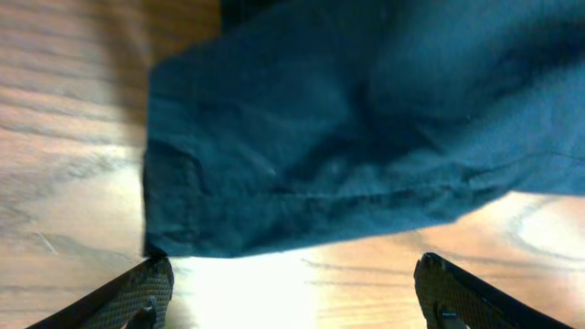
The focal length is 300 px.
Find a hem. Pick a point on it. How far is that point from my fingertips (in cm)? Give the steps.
Where the fingertips would meet: pixel (291, 270), depth ≈ 9.5 cm
Hem: pixel (273, 210), depth ≈ 15.4 cm
Forward = object depth − fingertip depth = 15.4 − 9.5 = 5.9 cm
Right of the fingertips ≈ -1.0 cm
Down from the fingertips ≈ -1.0 cm
Total distance = √(forward² + right² + down²) = √(5.9² + (-1.0)² + (-1.0)²) = 6.1 cm
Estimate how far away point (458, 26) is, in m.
0.14
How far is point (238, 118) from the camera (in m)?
0.13
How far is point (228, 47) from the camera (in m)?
0.12
